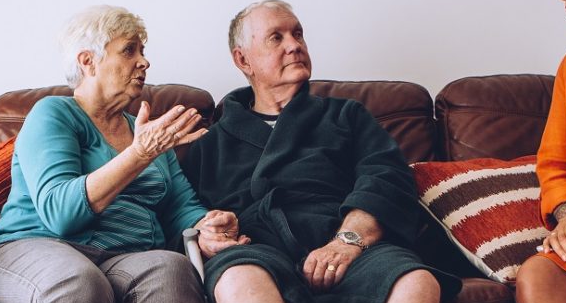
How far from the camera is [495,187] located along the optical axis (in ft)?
6.89

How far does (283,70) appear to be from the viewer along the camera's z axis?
87.7 inches

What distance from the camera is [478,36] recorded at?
9.27 ft

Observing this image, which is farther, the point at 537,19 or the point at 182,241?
the point at 537,19

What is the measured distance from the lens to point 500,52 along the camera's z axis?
282cm

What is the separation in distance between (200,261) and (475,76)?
49.9 inches

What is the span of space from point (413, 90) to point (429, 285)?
40.6 inches

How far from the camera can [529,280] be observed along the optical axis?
1610 millimetres

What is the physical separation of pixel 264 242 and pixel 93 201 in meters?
0.43

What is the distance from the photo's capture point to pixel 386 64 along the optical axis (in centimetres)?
284

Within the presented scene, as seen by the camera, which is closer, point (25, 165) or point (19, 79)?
point (25, 165)

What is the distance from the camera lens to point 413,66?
2.84 meters

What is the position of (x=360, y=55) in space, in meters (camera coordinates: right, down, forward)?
(0.28, -0.35, 2.84)

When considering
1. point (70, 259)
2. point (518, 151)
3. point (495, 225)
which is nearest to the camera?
point (70, 259)

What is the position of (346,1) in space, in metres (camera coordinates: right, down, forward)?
(0.23, -0.54, 2.82)

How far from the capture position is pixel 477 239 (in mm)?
1973

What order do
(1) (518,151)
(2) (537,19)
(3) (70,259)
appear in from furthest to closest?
1. (2) (537,19)
2. (1) (518,151)
3. (3) (70,259)

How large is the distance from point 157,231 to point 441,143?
97 centimetres

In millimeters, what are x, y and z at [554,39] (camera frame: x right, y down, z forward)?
(994, -413, 2813)

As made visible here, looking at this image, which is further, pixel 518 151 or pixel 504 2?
pixel 504 2

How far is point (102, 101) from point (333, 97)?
0.68m

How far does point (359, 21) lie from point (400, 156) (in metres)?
0.86

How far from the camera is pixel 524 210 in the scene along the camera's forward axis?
202 cm
